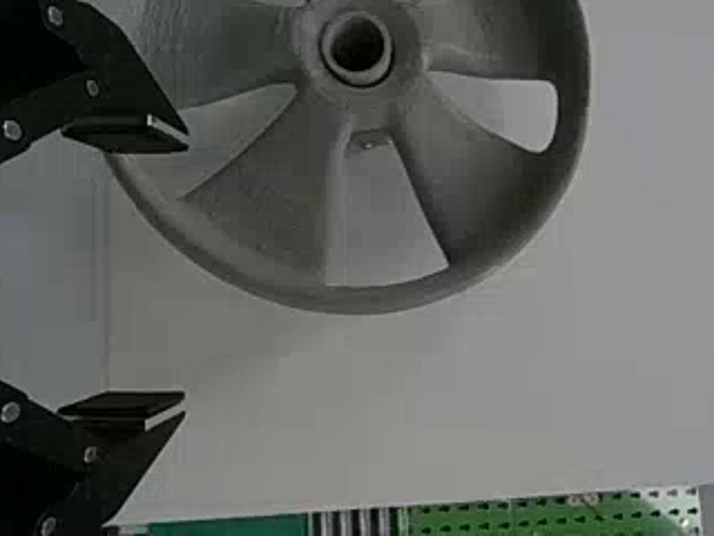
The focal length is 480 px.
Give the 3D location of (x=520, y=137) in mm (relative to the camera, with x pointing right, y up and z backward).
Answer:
(130, 103, -371)

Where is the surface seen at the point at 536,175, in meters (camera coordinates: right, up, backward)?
(0.106, 0.055, -0.275)

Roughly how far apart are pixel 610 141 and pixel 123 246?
386 mm

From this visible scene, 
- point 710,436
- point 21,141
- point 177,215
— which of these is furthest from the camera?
point 710,436

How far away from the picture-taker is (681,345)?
0.355 metres

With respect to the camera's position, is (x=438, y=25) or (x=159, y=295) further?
(x=159, y=295)

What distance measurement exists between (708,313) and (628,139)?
152mm

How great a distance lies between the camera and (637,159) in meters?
0.366

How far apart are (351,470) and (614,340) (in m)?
0.225

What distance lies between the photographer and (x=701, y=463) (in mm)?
348

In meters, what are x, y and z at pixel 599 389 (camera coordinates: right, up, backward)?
(0.187, -0.094, -0.355)

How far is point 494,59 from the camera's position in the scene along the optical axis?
0.291 meters

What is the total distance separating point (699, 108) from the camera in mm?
367

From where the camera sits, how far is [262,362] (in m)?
0.367

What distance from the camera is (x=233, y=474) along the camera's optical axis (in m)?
0.362

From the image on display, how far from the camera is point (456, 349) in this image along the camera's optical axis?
1.188 feet

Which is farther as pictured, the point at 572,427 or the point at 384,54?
the point at 572,427

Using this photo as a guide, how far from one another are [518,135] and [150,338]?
1.056 ft

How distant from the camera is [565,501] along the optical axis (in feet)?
3.822

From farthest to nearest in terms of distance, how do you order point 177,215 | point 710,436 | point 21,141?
point 710,436 → point 177,215 → point 21,141

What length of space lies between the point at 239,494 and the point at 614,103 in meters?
0.419

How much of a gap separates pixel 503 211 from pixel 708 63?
25.9 centimetres

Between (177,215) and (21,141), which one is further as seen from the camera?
(177,215)
